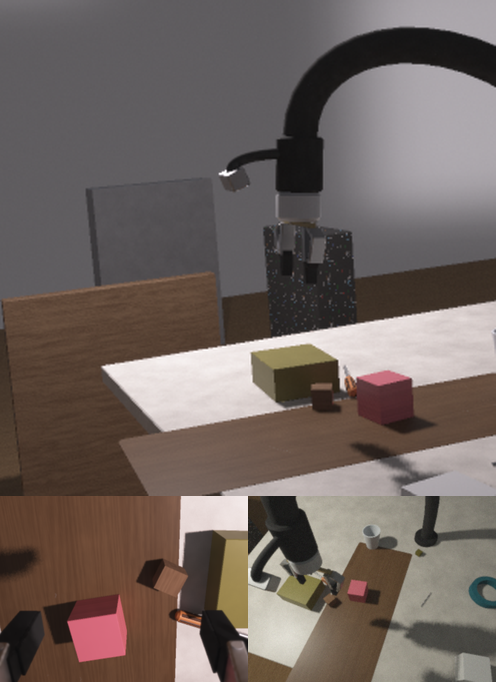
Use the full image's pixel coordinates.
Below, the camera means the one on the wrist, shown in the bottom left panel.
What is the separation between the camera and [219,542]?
28.0 cm

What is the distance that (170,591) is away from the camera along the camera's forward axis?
0.31 metres

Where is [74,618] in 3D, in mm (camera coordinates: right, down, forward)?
(-53, 31, 303)

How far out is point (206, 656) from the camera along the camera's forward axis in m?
0.37

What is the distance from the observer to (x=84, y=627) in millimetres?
301

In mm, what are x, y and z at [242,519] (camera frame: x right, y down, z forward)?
(132, -78, 301)

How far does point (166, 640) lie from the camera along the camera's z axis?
364 millimetres

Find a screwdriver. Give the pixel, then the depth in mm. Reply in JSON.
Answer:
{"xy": [195, 622], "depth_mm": 335}

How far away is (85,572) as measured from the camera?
33.3 cm

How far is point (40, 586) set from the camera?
342mm

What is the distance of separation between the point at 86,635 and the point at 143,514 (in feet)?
0.48

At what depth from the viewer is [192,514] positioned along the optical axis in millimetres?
301

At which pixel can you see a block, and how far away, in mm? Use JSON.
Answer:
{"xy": [98, 628], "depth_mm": 300}
